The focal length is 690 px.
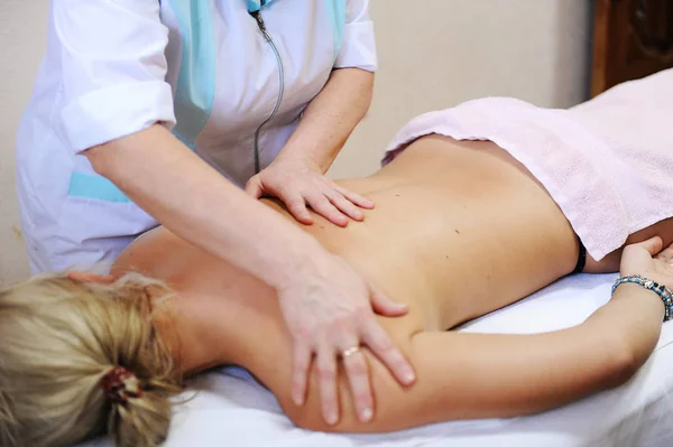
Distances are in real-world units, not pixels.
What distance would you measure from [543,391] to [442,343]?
14 centimetres

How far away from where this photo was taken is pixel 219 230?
0.86 metres

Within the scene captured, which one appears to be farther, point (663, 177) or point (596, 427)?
point (663, 177)

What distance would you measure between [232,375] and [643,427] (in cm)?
59

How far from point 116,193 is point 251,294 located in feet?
1.17

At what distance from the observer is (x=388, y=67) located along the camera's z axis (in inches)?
96.7

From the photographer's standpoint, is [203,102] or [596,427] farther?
[203,102]

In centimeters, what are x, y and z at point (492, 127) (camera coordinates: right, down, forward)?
(29, -18, 128)

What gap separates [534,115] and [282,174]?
0.50 m

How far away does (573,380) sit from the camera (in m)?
0.86

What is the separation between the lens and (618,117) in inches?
54.7

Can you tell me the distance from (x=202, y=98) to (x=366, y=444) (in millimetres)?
620

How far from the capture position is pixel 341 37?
52.6 inches

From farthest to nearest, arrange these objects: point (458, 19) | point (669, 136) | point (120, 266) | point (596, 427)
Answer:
point (458, 19) > point (669, 136) > point (120, 266) > point (596, 427)

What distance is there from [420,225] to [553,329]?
0.26 m

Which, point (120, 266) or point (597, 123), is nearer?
point (120, 266)

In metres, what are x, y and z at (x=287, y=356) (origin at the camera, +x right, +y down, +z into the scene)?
(-0.06, 0.17, 0.90)

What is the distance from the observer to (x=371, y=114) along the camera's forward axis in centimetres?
247

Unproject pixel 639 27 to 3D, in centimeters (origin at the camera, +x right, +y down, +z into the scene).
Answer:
(129, -84, 295)

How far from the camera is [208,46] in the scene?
112 centimetres

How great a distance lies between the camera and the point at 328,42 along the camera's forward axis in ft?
4.24

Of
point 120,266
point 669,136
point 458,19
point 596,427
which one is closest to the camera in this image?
point 596,427

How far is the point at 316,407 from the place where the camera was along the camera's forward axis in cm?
87
